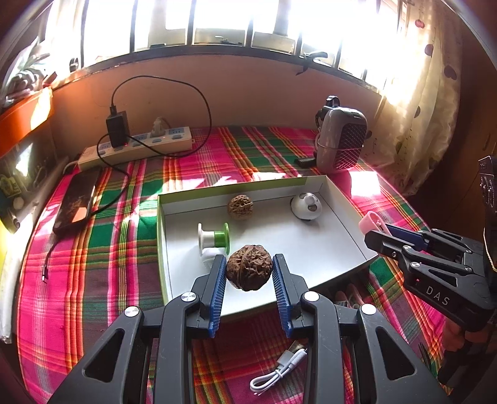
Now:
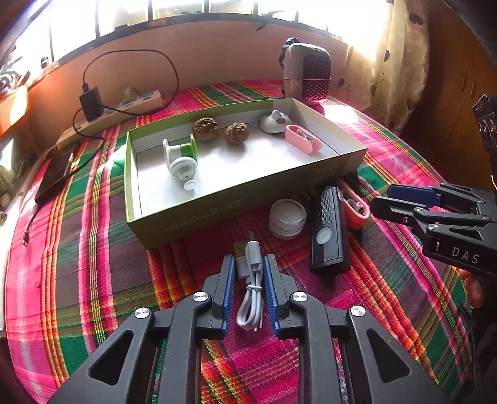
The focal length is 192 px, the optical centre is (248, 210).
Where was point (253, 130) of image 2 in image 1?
[283, 209]
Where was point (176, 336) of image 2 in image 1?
on the gripper
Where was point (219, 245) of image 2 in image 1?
[242, 337]
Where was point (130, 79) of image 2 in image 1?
[161, 106]
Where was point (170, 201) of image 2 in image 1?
hidden
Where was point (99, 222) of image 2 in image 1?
[127, 288]
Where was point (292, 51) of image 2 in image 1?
[332, 117]
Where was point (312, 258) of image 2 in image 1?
hidden
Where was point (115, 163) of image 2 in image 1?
[141, 220]
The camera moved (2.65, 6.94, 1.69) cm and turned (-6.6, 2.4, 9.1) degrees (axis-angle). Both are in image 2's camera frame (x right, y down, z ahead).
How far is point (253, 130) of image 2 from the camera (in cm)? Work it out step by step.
Same point in image 1: (283, 209)
Lens distortion: too large to triangulate
Depth by eye ~ 24.1 cm
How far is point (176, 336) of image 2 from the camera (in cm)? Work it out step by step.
Same point in image 1: it moves with the camera, so can't triangulate
Depth by eye ~ 5.4 cm
